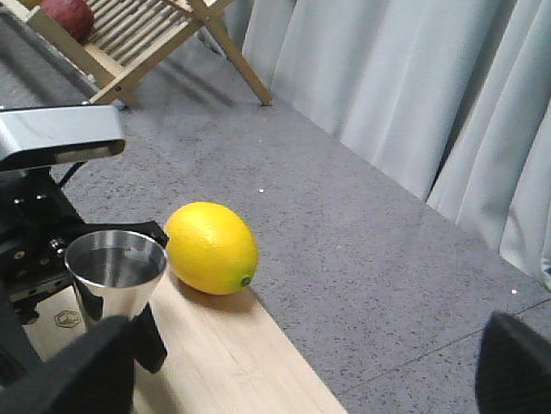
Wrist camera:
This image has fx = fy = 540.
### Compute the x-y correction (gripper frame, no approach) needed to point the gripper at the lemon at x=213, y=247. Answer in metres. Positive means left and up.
(0.072, -0.099)

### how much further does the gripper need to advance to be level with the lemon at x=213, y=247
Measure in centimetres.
26.4

